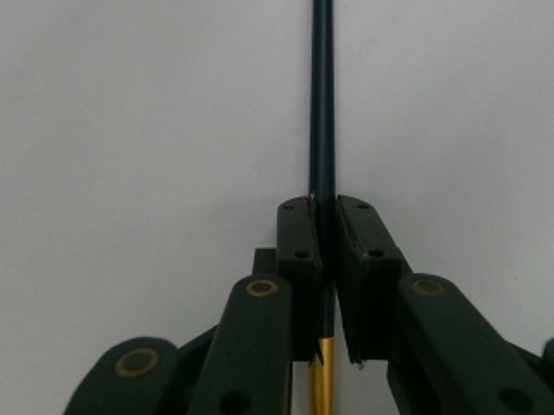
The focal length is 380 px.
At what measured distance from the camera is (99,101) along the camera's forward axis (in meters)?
0.111

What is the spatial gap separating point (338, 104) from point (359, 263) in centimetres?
5.4

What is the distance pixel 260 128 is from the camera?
110mm

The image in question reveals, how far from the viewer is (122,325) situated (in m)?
0.114

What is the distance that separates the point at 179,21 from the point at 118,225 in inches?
2.47

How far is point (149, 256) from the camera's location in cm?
11.3

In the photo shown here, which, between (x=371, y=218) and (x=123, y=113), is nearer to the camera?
(x=371, y=218)

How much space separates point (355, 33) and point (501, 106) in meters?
0.047

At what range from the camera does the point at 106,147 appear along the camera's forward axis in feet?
0.365

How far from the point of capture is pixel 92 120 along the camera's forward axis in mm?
111

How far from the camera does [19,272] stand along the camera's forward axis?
11.4cm

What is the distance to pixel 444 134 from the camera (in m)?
0.108

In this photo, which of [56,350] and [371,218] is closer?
[371,218]

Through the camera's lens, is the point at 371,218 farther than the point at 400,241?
No

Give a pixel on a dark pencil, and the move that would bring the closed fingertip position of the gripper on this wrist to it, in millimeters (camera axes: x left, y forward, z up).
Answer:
[321,104], offset (0, -5, 36)

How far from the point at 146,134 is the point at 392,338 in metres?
0.086

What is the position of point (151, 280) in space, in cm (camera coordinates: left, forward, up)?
(3.8, 11.3, -2.2)

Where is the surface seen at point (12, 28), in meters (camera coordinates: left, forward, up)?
(0.078, 0.111, 0.053)
